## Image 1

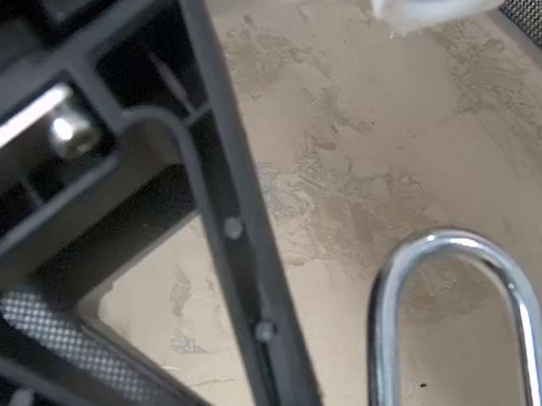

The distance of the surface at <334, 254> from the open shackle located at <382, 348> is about 31.4 cm.
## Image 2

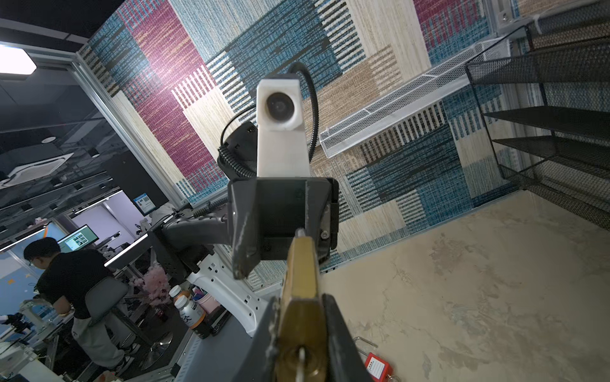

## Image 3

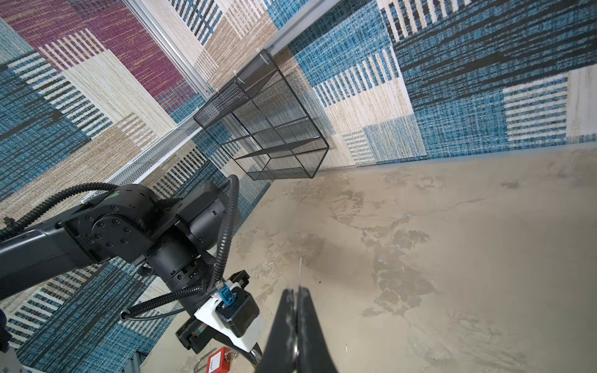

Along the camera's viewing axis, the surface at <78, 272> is 57.8 cm out.
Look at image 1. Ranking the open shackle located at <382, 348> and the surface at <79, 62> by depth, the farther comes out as the open shackle located at <382, 348>.
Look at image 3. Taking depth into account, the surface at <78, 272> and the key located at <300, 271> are 61.6 cm apart.
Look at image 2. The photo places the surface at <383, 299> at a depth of 55.1 cm.
